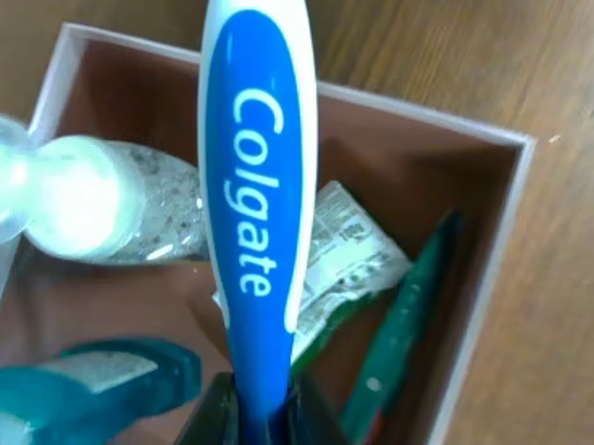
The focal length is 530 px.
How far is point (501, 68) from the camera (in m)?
0.26
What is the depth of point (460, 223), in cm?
25.0
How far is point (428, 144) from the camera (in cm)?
22.0
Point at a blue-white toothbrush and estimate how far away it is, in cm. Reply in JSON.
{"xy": [259, 83], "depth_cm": 6.2}
